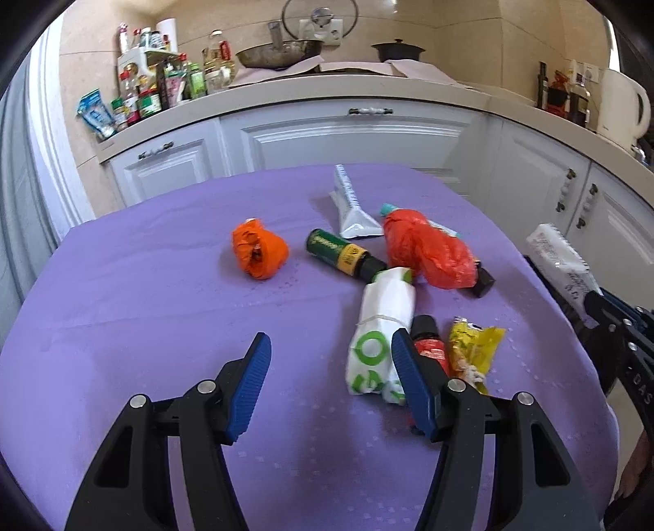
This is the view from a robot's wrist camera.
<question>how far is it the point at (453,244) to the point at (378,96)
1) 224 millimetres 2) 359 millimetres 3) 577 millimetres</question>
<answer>3</answer>
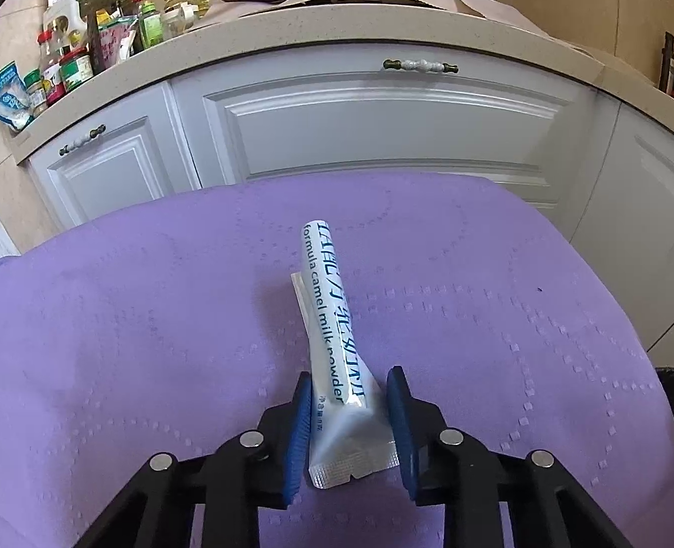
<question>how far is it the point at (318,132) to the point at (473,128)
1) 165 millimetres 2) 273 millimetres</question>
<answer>2</answer>
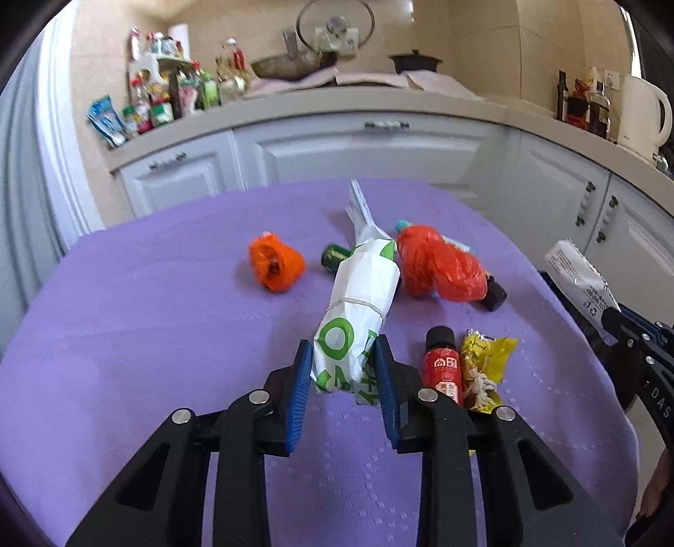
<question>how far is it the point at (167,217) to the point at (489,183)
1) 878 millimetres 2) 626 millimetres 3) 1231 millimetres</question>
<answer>1</answer>
